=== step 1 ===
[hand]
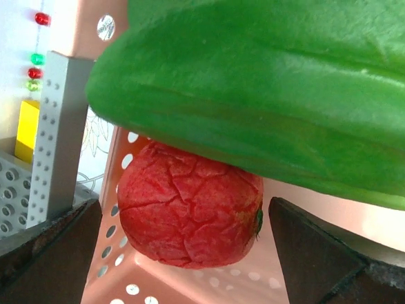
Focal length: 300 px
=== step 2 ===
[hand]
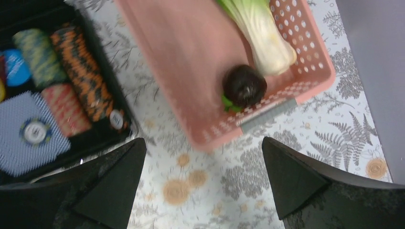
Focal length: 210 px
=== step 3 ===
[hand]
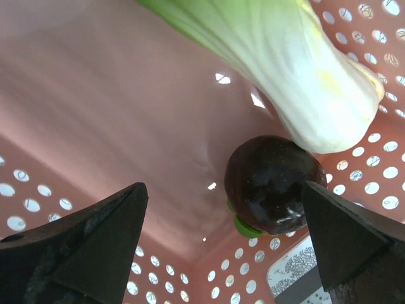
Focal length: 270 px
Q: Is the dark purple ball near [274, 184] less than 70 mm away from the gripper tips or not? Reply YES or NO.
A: YES
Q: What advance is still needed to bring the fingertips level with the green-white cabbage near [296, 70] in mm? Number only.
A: 32
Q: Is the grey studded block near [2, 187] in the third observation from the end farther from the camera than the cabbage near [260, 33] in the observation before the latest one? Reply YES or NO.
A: NO
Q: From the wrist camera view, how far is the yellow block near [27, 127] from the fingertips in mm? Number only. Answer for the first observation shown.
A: 160
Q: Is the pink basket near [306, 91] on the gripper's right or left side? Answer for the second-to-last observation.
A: right
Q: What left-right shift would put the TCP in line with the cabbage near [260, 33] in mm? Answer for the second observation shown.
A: 77 to the right
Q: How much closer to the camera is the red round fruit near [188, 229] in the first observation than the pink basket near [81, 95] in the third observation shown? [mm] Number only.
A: 56
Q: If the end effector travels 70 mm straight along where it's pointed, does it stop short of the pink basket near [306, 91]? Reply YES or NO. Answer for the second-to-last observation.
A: YES
